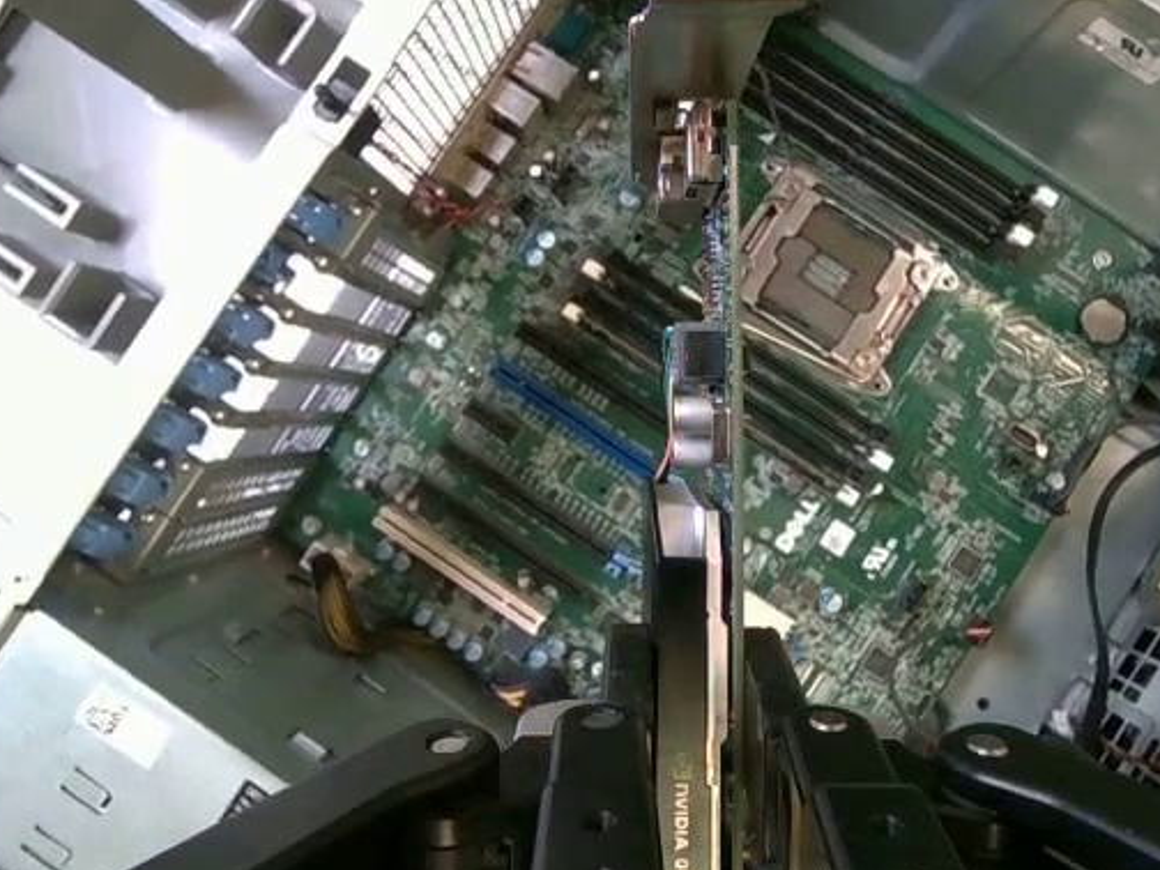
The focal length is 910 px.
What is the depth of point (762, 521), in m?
0.400
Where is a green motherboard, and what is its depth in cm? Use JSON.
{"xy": [502, 436], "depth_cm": 40.2}
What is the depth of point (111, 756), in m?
0.258
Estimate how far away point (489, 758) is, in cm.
10.6
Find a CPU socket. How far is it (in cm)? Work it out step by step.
Pixel: (829, 279)
Edges: (795, 347), (870, 223)
Size in pixels = sqrt((870 - 795)^2 + (347 - 223)^2) = 145 px
Real size ≈ 6.5 cm
Distance = focal length * real size / size in pixels = 910 * 6.5 / 145 = 40.8 cm
